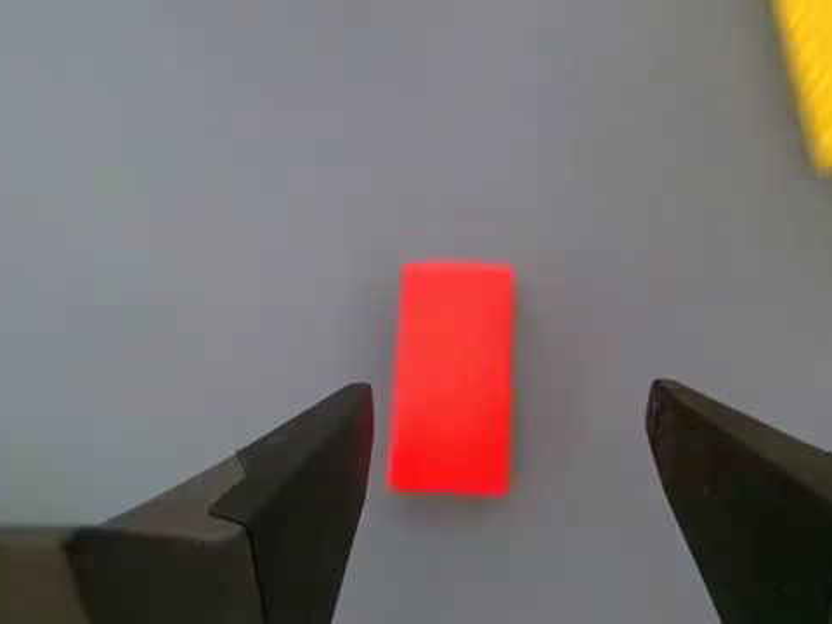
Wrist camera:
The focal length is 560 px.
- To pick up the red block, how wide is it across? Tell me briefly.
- Probably around 32 mm.
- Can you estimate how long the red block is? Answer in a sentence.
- It's about 63 mm long.
